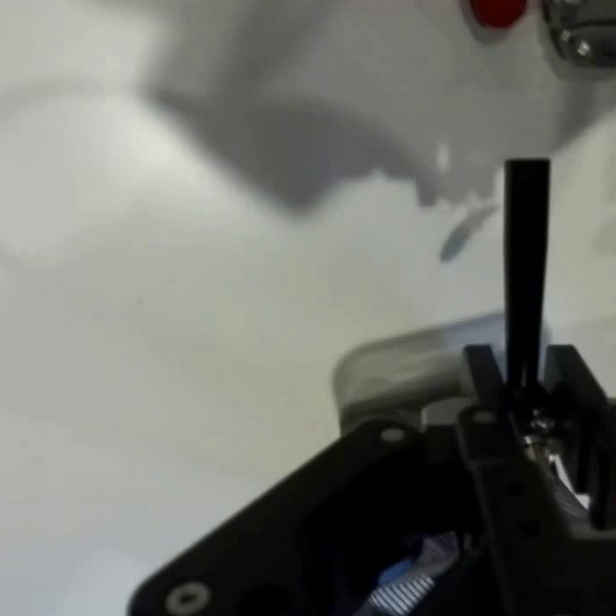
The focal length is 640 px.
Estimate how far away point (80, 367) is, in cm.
26.4
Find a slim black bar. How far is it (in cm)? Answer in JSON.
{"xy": [526, 262], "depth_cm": 15.0}
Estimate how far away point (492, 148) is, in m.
0.258
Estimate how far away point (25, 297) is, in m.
0.246
